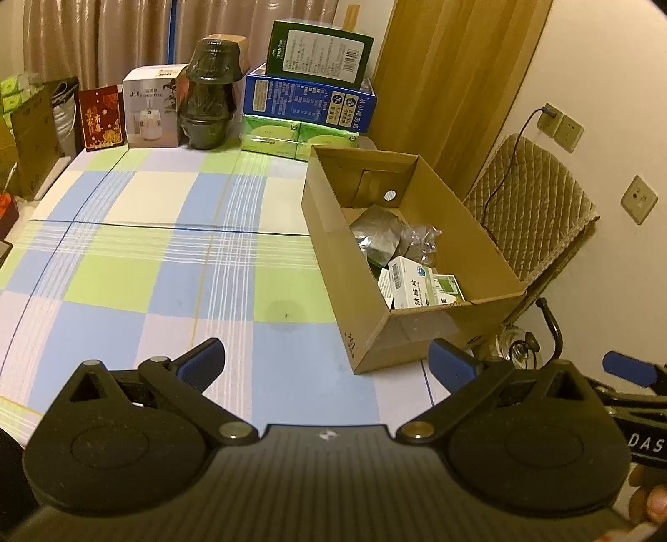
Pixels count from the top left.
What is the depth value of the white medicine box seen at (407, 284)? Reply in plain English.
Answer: Seen from the camera, the white medicine box seen at (407, 284) lies at a depth of 15.7 inches.
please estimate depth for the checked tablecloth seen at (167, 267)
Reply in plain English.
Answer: The scene depth at the checked tablecloth seen at (167, 267) is 16.4 inches.
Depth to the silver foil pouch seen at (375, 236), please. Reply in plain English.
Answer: The distance from the camera to the silver foil pouch seen at (375, 236) comes out to 18.3 inches.
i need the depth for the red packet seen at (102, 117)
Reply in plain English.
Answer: The estimated depth of the red packet seen at (102, 117) from the camera is 20.5 inches.
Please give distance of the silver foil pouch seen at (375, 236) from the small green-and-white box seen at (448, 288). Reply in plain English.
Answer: The 3D distance between the silver foil pouch seen at (375, 236) and the small green-and-white box seen at (448, 288) comes to 5.5 inches.
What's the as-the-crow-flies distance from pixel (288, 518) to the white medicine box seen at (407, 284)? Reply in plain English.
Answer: The Euclidean distance from pixel (288, 518) to the white medicine box seen at (407, 284) measures 14.9 inches.
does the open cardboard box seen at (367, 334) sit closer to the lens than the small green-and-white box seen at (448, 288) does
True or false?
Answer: True.
